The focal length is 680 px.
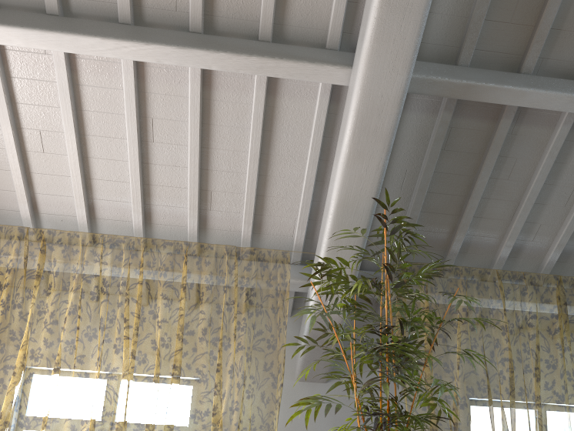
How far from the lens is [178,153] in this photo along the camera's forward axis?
5037 mm

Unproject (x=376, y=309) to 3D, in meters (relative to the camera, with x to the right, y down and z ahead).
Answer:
(0.82, 0.86, 6.20)

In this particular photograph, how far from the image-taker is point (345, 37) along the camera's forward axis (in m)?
4.37

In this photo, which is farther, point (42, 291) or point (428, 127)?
point (42, 291)

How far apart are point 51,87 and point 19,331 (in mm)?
10033

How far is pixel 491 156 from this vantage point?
490 centimetres

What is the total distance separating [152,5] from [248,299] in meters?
8.35

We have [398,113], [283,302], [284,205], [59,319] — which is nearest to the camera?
[398,113]

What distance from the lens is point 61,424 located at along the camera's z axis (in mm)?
12610

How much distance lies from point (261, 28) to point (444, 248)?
8.05ft

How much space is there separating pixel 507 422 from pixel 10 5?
8.80 metres

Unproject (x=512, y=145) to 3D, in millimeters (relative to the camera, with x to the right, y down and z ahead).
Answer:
(1634, -511, 4905)

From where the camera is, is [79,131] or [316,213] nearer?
[79,131]

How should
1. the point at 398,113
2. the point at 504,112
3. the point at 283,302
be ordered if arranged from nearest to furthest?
the point at 398,113, the point at 504,112, the point at 283,302

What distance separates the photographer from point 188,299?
12938 millimetres

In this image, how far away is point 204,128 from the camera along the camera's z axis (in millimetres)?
4881

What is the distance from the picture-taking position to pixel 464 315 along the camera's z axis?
36.1ft

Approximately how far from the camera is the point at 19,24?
13.6 ft

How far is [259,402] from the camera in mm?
11797

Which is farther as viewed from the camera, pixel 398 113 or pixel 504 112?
pixel 504 112

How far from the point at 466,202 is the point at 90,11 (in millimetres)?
2993

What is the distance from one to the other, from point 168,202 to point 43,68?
134 cm

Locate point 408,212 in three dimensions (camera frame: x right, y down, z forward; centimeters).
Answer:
(96, -2, 531)
